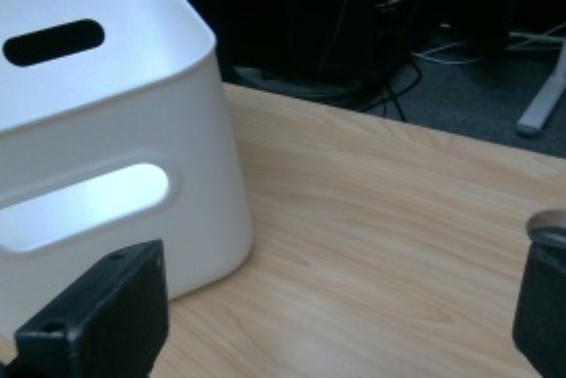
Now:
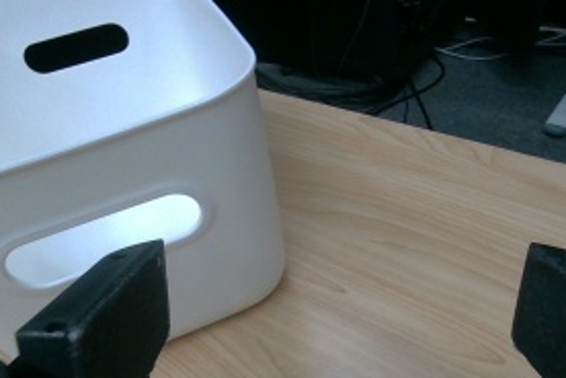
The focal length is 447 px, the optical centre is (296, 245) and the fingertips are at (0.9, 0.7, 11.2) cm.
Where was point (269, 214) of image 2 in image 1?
[234, 188]
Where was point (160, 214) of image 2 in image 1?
[131, 183]
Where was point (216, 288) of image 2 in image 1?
[185, 258]
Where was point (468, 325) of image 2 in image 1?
[421, 290]
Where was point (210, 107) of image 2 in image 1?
[174, 81]
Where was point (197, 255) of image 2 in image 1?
[166, 224]
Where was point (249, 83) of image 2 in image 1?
[211, 60]
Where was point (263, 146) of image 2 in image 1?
[227, 121]
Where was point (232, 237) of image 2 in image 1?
[199, 207]
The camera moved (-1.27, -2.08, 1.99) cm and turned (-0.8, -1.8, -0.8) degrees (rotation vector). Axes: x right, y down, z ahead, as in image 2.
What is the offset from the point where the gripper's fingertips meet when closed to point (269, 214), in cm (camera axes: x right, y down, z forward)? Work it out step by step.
In image 1: (234, 188)
Lens distortion: small
Without the rotation = (234, 188) rotated by (0.8, 1.8, 0.8) degrees = (249, 181)
Shift in y = 181 - 214 = -33 px
Pixels from centre = 181 - 245 = -64 px
Depth = (focal length * move down - pixels from centre * move ahead) / shift = (447 * (-2.08) - (-64) * 1.99) / (-33) = (-929.76 - (-127.36)) / (-33) = -802.4 / (-33) = 24.3 cm
Right of the camera = (x - centre x) * depth / focal length = (269 - 296) * 24.3 / 447 = -1.5 cm
Down from the camera = (y - centre y) * depth / focal length = (214 - 245) * 24.3 / 447 = -1.7 cm
From the fingertips = (right, down, depth) - fingertips = (-1.5, -1.7, 24.3) - (0.9, 0.7, 11.2) = (-2.4, -2.4, 13.1) cm
If I closed now, would that point be between the fingertips? no
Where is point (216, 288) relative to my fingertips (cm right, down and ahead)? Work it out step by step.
In image 1: (185, 258)
Lens distortion: small
Without the rotation = (185, 258) rotated by (0.8, 1.8, 0.8) degrees = (200, 250)
Shift in y = 250 - 288 = -38 px
Pixels from centre = 250 - 245 = 5 px
Depth = (focal length * move down - pixels from centre * move ahead) / shift = (447 * (-2.08) - 5 * 1.99) / (-38) = (-929.76 - 9.95) / (-38) = -939.71 / (-38) = 24.7 cm
Right of the camera = (x - centre x) * depth / focal length = (216 - 296) * 24.7 / 447 = -4.4 cm
Down from the camera = (y - centre y) * depth / focal length = (288 - 245) * 24.7 / 447 = 2.4 cm
From the fingertips = (right, down, depth) - fingertips = (-4.4, 2.4, 24.7) - (0.9, 0.7, 11.2) = (-5.3, 1.7, 13.5) cm
If I closed now, would that point be between the fingertips? no
